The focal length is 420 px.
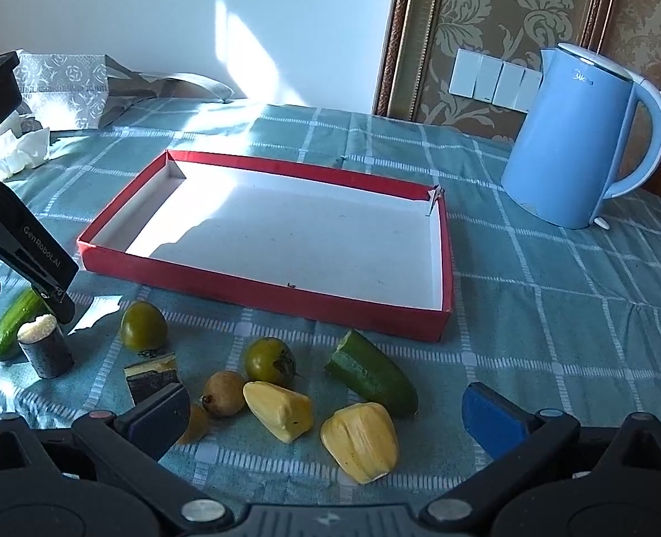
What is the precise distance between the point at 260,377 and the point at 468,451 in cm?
14.9

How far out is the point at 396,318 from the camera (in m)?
0.311

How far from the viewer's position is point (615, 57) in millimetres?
647

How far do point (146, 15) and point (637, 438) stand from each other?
0.971 m

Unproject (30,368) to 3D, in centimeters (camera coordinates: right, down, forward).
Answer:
(-22.5, 7.2, 25.0)

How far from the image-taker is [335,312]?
316mm

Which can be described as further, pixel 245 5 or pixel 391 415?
pixel 245 5

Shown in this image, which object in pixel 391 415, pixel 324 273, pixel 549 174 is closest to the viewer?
pixel 391 415

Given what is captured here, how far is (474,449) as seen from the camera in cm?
25.8

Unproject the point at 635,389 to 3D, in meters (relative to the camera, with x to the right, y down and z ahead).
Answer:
(0.289, 0.110, 0.308)

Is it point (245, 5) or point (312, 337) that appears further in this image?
point (245, 5)

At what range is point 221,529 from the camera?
5.1 centimetres

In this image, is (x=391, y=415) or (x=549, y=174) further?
(x=549, y=174)

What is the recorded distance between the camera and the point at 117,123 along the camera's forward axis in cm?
56.9

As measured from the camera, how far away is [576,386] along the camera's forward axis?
0.307 m

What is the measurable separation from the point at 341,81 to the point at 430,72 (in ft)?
0.604

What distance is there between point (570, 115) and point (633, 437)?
498 millimetres

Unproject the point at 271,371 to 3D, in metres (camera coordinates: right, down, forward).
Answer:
(-0.037, 0.065, 0.259)

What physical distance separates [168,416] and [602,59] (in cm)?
55.3

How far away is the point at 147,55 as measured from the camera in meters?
0.768

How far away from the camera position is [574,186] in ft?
1.564

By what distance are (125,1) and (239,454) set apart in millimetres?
902

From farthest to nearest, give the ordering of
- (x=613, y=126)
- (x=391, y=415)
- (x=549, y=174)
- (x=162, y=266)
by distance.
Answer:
(x=549, y=174), (x=613, y=126), (x=162, y=266), (x=391, y=415)
